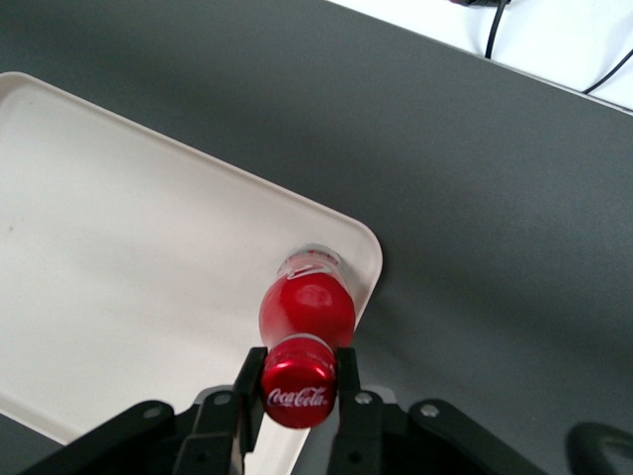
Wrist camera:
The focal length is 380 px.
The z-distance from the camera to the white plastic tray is 328mm.
